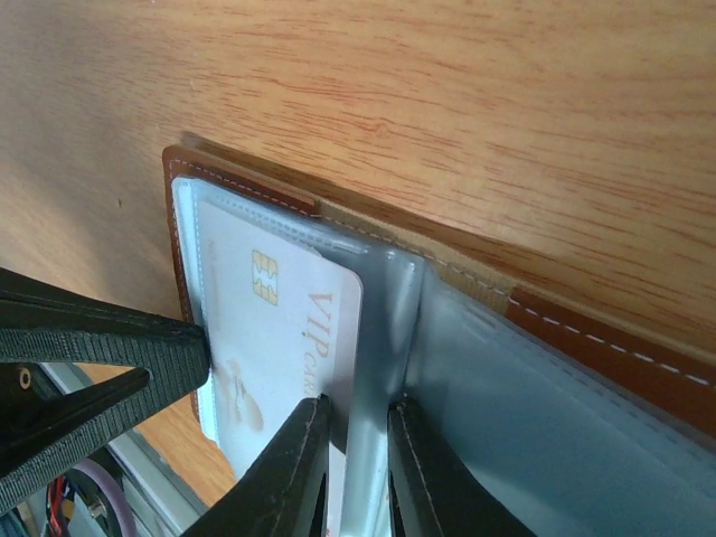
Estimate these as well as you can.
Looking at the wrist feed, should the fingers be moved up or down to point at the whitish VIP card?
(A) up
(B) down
A
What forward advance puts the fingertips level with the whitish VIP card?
1.4 centimeters
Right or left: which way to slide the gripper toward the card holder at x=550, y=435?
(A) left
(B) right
B
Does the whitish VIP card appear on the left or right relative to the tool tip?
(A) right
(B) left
B
